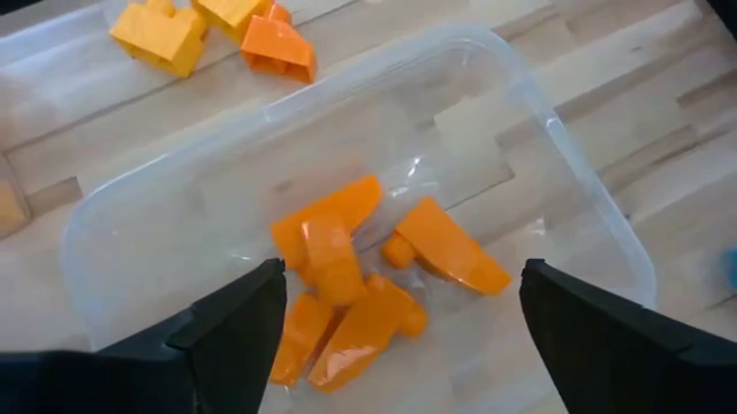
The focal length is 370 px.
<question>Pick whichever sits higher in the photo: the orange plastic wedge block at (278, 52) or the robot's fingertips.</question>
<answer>the orange plastic wedge block at (278, 52)</answer>
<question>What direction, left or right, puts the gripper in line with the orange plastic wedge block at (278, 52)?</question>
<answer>left</answer>
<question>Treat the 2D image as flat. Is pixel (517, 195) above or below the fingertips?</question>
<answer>above</answer>
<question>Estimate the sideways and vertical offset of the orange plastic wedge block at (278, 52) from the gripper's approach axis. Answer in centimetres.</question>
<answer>left 9.4 cm, up 7.5 cm</answer>
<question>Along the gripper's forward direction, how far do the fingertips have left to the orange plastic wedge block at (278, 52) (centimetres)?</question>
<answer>25.9 cm</answer>
